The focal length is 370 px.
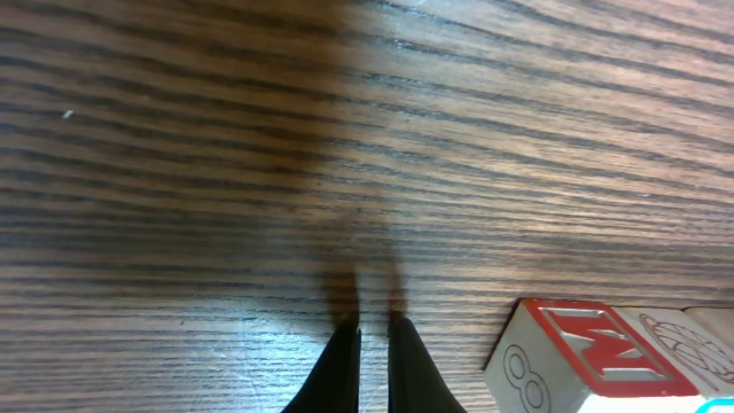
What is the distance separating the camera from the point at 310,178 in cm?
7.4

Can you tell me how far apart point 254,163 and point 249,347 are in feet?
0.160

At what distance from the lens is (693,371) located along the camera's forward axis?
0.090m

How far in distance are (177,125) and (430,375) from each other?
0.063 meters

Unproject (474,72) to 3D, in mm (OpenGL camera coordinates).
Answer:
(20, 25, -70)

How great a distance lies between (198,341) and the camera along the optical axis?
8.9cm

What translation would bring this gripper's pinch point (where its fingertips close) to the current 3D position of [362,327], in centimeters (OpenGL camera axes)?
(-0.1, 0.3, 0.0)

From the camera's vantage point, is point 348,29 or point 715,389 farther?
point 715,389

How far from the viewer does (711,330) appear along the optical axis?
0.352 feet

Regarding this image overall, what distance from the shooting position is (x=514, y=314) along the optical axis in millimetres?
103

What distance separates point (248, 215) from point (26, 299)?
0.049m

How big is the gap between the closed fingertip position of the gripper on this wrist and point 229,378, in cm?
3.7

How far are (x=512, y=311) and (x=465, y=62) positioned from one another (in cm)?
6.9

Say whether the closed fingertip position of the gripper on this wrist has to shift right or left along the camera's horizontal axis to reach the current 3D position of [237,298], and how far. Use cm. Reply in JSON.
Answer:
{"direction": "left", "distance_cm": 2.9}

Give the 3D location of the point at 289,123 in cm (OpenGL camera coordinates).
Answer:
(-1.5, 1.5, -6.9)

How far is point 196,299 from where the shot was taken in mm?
83

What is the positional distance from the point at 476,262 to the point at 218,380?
7.3 centimetres

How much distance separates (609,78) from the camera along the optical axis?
0.247 ft

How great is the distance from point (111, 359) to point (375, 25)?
9.4 cm

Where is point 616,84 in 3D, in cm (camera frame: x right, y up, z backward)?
(5.1, 2.5, -7.6)

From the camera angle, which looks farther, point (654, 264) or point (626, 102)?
point (654, 264)

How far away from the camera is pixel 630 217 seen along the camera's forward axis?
0.094 metres

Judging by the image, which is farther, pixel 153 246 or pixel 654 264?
pixel 654 264

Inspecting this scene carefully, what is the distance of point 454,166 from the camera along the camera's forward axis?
79 millimetres
